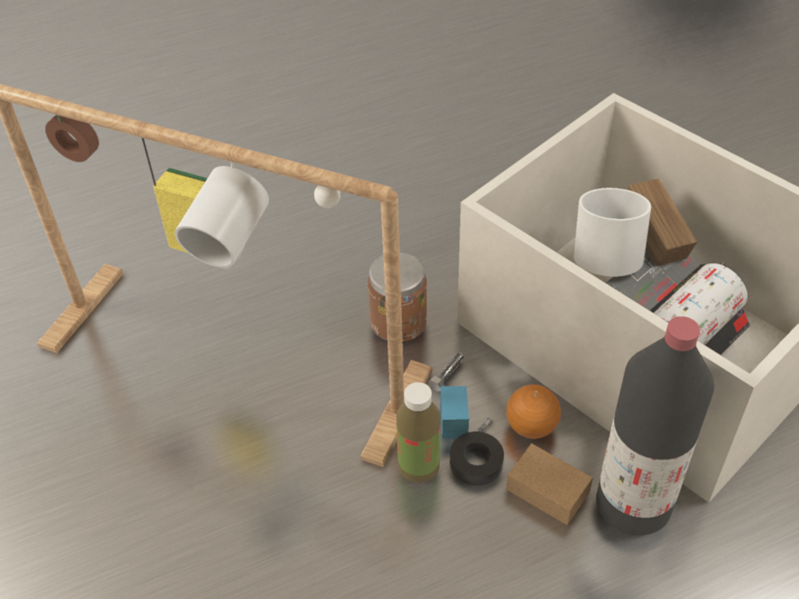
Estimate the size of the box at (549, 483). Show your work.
True size ≈ 8.7 cm
Edges: (515, 463), (582, 503)
Size in the image = √((582 - 515)² + (503 - 463)²) = 78 px
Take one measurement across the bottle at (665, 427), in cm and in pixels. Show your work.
True size ≈ 8.4 cm
Edges: (615, 411), (696, 438)
Size in the image = √((696 - 615)² + (438 - 411)²) = 85 px
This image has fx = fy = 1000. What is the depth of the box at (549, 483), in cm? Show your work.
Distance = focal length × true size / size in the image = 1000 × 8.7 / 78 = 111.5 cm
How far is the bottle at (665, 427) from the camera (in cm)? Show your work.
Distance = focal length × true size / size in the image = 1000 × 8.4 / 85 = 98.8 cm
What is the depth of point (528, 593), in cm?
109.7
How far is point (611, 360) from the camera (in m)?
1.155
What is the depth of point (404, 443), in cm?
114.4
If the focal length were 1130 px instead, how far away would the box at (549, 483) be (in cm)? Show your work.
Distance = focal length × true size / size in the image = 1130 × 8.7 / 78 = 126.0 cm
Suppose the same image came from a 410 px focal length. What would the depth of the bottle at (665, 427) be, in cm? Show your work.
Distance = focal length × true size / size in the image = 410 × 8.4 / 85 = 40.5 cm
